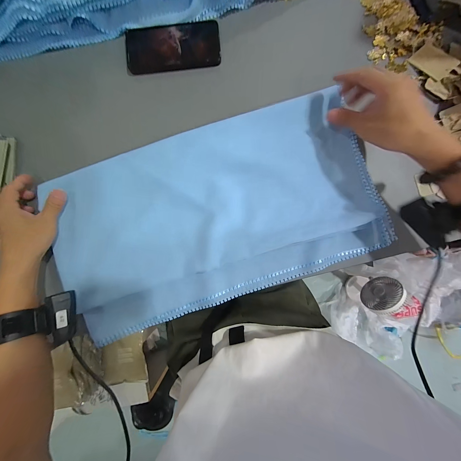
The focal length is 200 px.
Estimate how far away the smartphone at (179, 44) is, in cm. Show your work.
Opposite edges: (125, 53), (220, 42)
Actual size parallel to the image plane ≈ 17.0 cm
Size in the image = sqrt((220 - 125)^2 + (53 - 42)^2) = 96 px
Depth = focal length * actual size / size in the image = 200 * 17.0 / 96 = 35.4 cm
